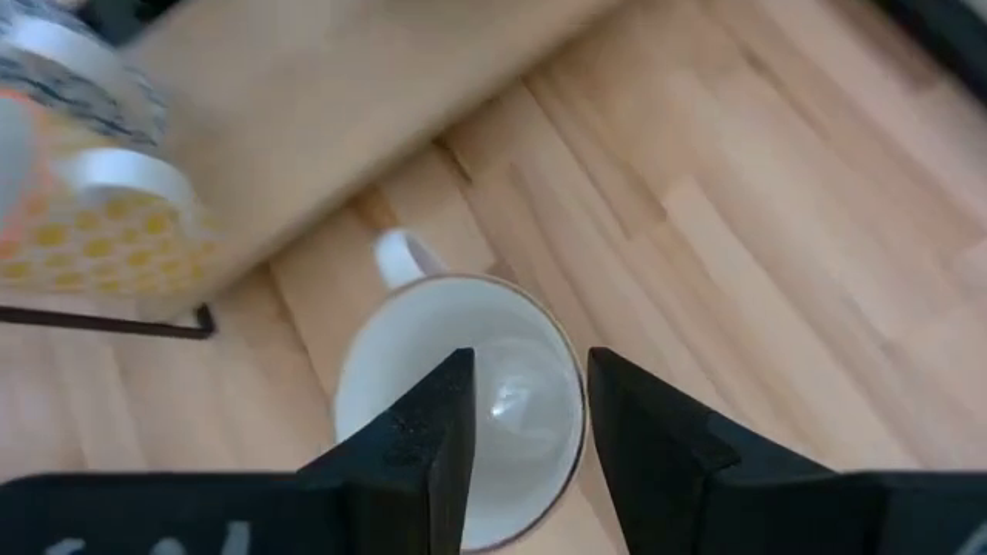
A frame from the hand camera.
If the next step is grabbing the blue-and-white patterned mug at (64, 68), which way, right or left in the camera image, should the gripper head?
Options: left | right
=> left
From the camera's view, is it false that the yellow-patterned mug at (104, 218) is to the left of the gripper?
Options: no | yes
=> no
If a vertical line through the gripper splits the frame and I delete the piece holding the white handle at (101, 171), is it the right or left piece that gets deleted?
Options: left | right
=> left
